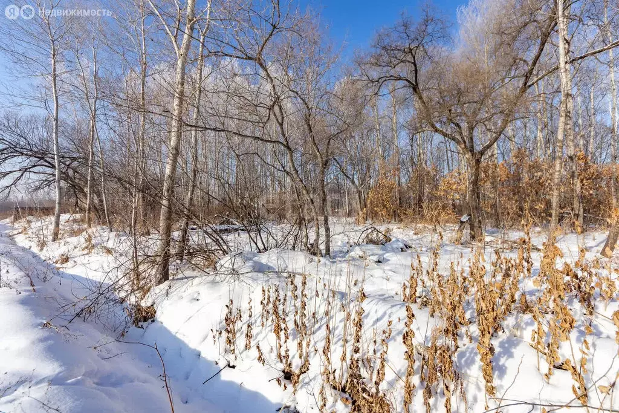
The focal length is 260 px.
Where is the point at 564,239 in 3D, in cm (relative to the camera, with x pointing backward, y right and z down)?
(-531, 521, 68)

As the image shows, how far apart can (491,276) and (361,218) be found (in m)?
7.58

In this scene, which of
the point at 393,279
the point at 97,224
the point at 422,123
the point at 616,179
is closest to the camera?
the point at 393,279

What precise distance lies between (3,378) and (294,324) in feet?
6.74

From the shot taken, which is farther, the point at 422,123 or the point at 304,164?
the point at 422,123

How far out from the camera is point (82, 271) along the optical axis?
6219mm

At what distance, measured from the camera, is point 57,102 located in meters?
10.3

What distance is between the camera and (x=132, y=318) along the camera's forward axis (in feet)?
11.6

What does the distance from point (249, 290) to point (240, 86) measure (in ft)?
9.91

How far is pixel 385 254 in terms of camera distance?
5.16 metres

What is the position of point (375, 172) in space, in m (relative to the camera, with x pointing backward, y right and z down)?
(-14.47, 3.65, -1.88)

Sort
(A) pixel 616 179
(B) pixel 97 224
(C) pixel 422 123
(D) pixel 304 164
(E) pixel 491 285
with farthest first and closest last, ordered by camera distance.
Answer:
(B) pixel 97 224 → (A) pixel 616 179 → (C) pixel 422 123 → (D) pixel 304 164 → (E) pixel 491 285

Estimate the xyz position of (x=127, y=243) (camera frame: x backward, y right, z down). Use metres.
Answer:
(-6.14, -4.30, 0.88)

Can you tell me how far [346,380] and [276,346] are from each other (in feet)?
2.66

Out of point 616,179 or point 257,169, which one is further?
point 616,179

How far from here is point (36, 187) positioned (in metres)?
14.7

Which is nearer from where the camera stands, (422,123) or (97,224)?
(422,123)

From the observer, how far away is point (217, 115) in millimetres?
3633

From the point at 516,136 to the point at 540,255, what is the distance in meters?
15.6

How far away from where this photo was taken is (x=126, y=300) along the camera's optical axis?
3.96 meters

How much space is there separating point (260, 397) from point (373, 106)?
40.9 ft

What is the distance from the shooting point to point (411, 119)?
22.9 feet

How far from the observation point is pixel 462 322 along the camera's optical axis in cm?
204
